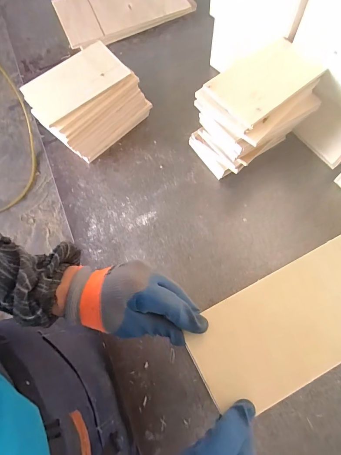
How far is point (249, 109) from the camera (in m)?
0.514
